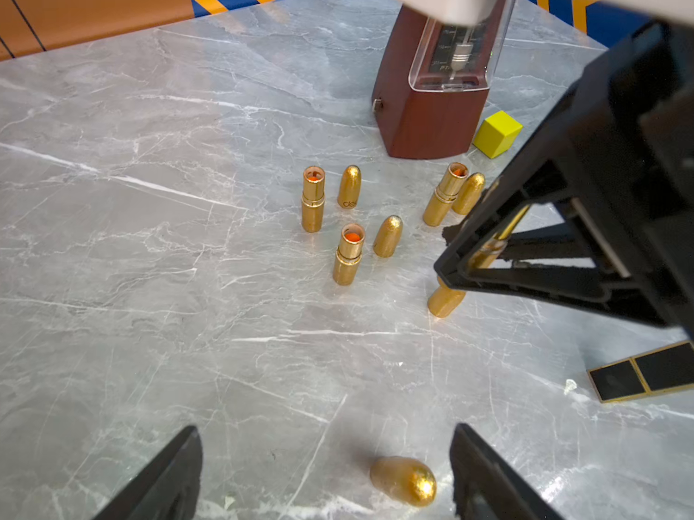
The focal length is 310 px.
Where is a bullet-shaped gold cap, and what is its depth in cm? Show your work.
Position in the image: (391, 229)
Edges: (379, 256), (397, 215)
Size in pixels = √((397 - 379)² + (256 - 215)²) = 45 px
Physical size ≈ 3.8 cm
Distance = focal length × physical size / size in pixels = 310 × 3.8 / 45 = 26.2 cm
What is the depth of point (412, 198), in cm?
30.7
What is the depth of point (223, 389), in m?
0.21
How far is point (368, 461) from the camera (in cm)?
20.0
